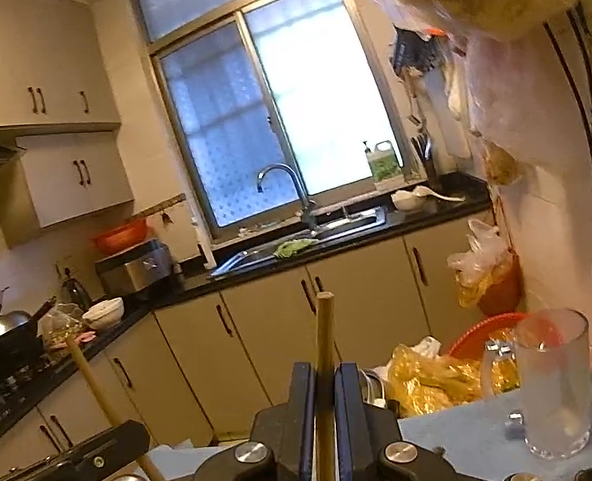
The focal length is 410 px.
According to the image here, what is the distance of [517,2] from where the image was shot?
346 mm

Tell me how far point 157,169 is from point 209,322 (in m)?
0.971

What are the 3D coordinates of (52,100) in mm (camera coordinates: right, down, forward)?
(-1132, -664, 1553)

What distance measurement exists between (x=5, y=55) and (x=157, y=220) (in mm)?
1220

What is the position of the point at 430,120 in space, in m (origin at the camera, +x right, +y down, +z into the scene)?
(0.563, -0.517, 1.598)

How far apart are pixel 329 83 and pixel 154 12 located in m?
1.171

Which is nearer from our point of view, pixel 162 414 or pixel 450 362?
pixel 450 362

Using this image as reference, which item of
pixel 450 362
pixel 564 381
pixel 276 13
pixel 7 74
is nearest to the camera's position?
pixel 564 381

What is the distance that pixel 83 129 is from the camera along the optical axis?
1819 mm

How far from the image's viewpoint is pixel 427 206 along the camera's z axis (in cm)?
139.3

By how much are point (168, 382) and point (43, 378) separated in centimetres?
62.9

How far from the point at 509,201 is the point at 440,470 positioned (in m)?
1.128

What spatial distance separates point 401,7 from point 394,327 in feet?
3.889

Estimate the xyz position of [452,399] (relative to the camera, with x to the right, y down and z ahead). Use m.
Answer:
(0.327, 0.333, 0.760)

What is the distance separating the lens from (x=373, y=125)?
1.923 metres

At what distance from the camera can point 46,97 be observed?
1517 mm

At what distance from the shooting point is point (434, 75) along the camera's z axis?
1400 millimetres

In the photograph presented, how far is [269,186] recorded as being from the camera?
212.6 cm

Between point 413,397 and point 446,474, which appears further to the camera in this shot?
point 413,397

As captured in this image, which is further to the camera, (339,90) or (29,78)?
(339,90)

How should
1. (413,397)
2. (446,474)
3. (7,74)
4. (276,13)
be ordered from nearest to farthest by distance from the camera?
(446,474) → (413,397) → (7,74) → (276,13)

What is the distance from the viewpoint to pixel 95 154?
190.9cm

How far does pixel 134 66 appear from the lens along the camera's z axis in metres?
2.008
